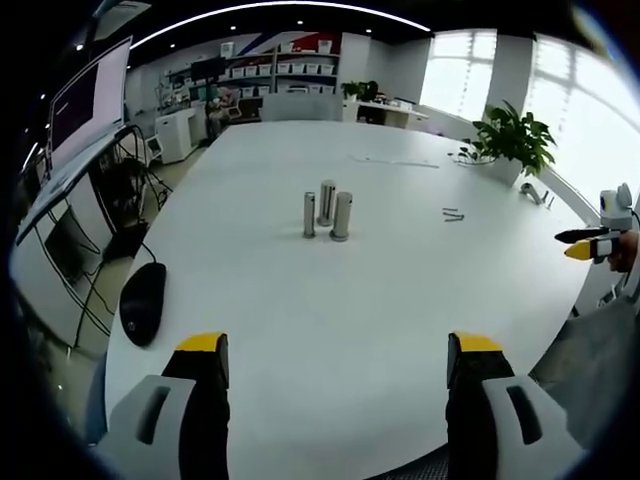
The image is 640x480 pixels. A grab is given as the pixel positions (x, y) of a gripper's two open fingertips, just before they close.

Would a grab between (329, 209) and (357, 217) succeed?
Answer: Yes

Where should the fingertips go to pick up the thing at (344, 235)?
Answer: [[320, 216], [360, 213]]

